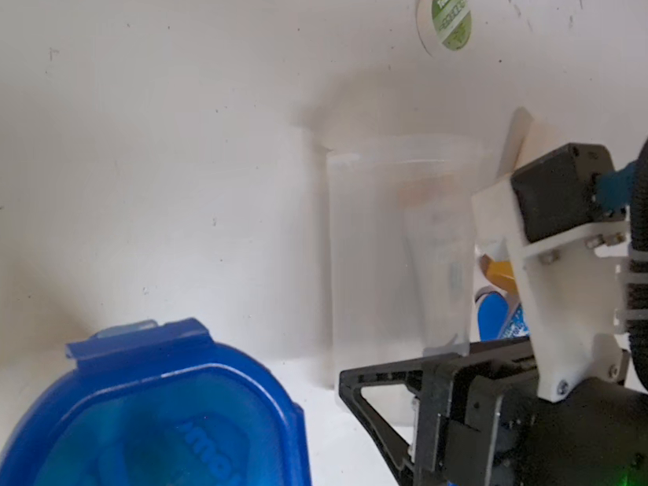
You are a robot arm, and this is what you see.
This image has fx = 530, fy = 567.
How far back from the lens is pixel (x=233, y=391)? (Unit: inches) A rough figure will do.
5 inches or so.
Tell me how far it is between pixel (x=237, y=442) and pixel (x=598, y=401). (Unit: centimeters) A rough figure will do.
About 16 centimeters.
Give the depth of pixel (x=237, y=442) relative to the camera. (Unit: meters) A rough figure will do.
It's roughly 0.13 meters from the lens.
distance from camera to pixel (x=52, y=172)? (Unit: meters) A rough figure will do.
The depth is 0.23 meters.
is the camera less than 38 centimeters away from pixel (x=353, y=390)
Yes.
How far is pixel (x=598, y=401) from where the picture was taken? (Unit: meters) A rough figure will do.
0.23 meters from the camera.
